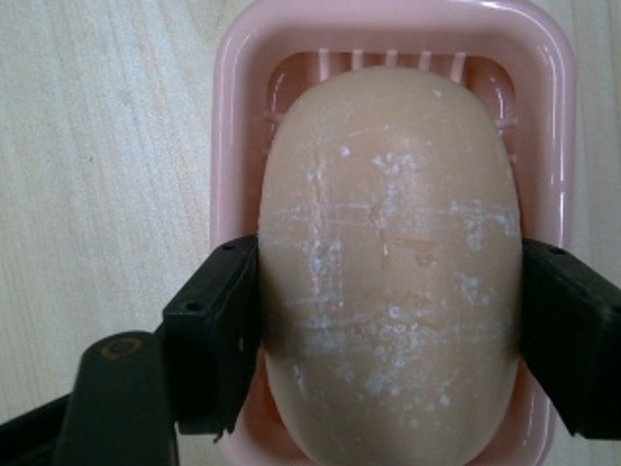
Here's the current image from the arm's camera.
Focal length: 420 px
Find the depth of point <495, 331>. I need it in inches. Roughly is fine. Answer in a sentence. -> The camera sees point <495, 331> at a depth of 3 inches.
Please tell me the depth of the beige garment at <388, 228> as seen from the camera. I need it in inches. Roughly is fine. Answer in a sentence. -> I'd need a view that shows the beige garment, and this one doesn't.
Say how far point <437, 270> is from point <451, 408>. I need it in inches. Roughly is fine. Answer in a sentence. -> Point <437, 270> and point <451, 408> are 1 inch apart.
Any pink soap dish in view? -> Yes
